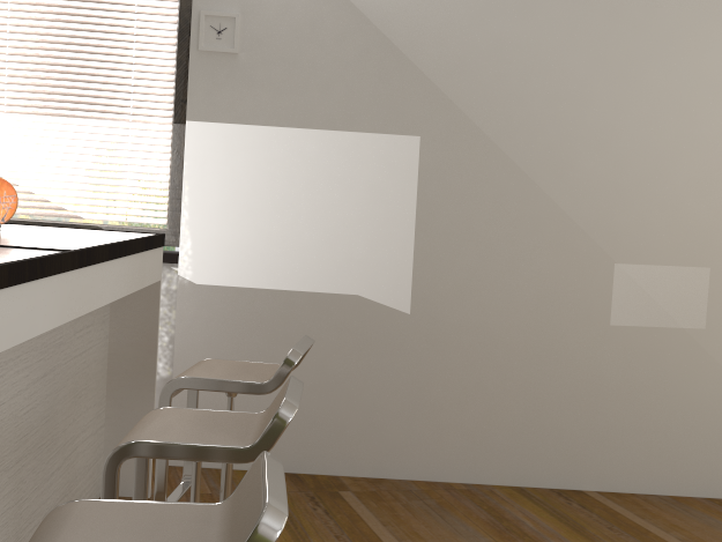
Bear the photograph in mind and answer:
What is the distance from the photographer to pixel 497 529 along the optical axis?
426cm

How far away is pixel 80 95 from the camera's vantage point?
5082 mm

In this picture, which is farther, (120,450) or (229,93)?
(229,93)

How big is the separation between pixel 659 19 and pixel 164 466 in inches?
123

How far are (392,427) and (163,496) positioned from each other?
1.86 m

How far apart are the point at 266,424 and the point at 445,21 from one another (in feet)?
9.51

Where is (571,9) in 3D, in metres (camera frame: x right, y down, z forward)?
(0.98, -1.22, 4.81)

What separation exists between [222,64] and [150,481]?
75.6 inches

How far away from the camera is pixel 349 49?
15.7 feet

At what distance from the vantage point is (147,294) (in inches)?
170

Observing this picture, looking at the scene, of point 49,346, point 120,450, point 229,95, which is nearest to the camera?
point 120,450

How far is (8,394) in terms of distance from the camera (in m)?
3.00

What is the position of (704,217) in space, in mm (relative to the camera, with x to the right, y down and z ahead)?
(1642, -254, 4893)

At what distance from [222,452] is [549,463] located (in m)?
2.93

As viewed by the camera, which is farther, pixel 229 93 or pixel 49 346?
pixel 229 93

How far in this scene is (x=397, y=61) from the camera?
4.81 metres

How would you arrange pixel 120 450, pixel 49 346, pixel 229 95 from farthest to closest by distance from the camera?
pixel 229 95, pixel 49 346, pixel 120 450

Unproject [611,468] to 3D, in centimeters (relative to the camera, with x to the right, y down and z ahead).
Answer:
(123, 97, 496)

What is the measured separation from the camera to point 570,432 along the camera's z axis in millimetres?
4949

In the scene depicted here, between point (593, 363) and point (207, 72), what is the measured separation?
7.52 ft

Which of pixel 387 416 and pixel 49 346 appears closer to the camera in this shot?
pixel 49 346

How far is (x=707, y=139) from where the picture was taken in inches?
192

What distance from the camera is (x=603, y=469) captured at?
16.3 feet
